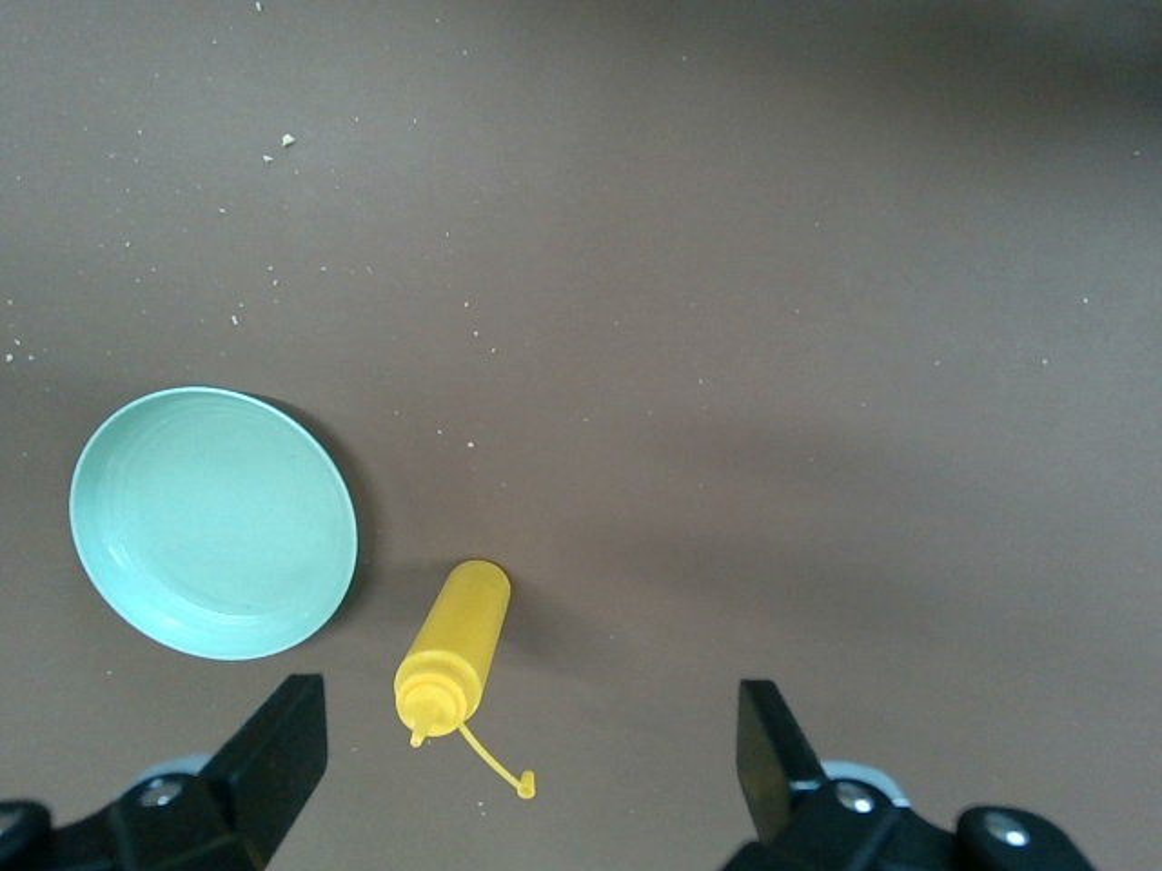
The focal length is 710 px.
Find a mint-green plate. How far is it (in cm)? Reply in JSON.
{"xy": [211, 516], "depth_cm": 49.8}
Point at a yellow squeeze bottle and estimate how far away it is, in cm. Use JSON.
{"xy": [442, 675], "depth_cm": 36.0}
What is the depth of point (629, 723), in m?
0.532
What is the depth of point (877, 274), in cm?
44.7
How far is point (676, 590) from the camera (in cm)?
50.4
